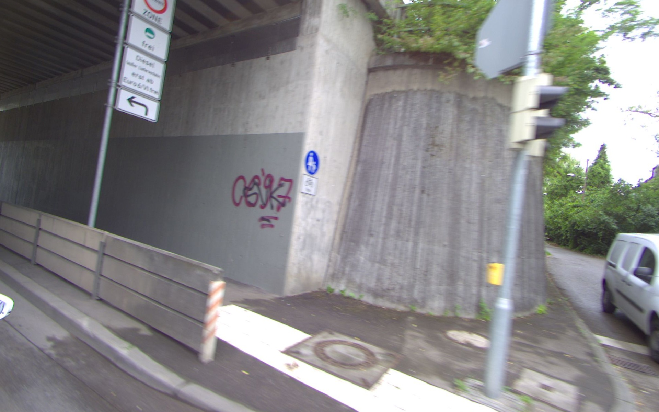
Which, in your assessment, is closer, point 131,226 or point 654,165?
point 131,226

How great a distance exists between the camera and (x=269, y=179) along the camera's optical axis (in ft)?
19.2

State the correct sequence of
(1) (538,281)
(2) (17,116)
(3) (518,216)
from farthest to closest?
(2) (17,116)
(1) (538,281)
(3) (518,216)

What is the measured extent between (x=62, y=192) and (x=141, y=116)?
7904mm

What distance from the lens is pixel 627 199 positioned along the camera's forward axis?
21.9 metres

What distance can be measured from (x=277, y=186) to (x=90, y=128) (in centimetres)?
784

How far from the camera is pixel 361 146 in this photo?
21.8 feet

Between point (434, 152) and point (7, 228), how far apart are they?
7.82 metres

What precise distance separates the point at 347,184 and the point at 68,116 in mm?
10281

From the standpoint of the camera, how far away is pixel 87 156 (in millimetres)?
10041

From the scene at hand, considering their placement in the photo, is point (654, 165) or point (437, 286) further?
point (654, 165)

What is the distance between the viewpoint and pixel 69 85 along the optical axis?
11.3m

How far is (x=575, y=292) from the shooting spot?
9.54 meters

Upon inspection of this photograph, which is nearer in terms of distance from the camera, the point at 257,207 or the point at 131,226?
the point at 257,207

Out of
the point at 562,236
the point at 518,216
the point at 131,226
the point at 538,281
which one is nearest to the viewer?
the point at 518,216

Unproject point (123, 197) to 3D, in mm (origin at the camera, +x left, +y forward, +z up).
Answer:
(5276, 8622, 423)

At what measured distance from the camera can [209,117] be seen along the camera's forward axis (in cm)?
697

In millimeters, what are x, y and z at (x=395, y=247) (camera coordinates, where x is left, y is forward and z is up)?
(-1130, 5952, -548)

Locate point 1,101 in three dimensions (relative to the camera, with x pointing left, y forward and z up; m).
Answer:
(15.35, 15.77, 5.11)

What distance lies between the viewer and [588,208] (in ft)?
92.0

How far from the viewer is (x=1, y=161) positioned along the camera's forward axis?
1479 centimetres

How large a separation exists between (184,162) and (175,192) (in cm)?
66

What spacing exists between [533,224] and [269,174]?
5.08 m
